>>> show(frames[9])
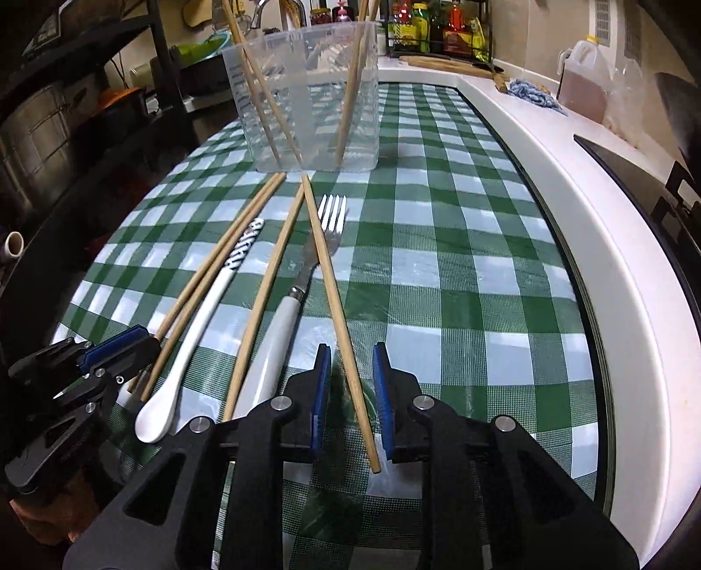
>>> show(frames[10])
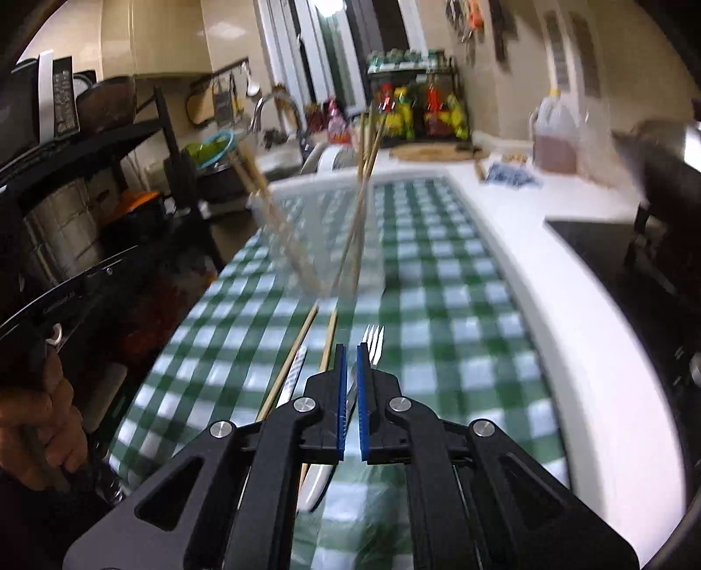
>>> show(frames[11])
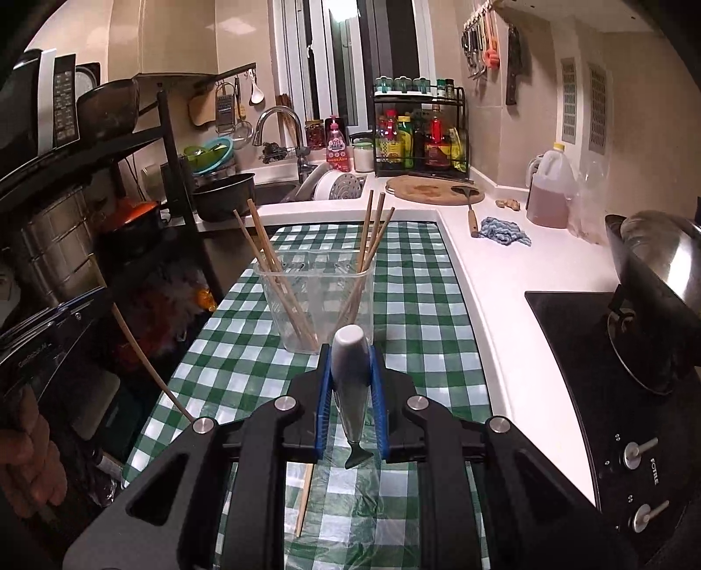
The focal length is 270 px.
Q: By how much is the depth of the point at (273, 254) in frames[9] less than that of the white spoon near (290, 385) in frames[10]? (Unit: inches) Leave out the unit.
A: 2.8
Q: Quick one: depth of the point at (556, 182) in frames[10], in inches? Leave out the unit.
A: 18.9
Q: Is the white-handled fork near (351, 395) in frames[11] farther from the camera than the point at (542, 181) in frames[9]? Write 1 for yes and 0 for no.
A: 0
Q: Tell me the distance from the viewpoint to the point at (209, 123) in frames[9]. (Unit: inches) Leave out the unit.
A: 26.1
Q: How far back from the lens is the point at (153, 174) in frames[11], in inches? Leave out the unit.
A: 35.2
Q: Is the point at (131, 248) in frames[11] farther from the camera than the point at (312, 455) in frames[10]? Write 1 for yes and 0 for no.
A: 1
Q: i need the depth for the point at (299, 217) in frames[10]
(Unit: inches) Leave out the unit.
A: 11.7
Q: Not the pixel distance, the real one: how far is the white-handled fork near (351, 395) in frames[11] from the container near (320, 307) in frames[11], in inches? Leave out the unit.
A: 9.4
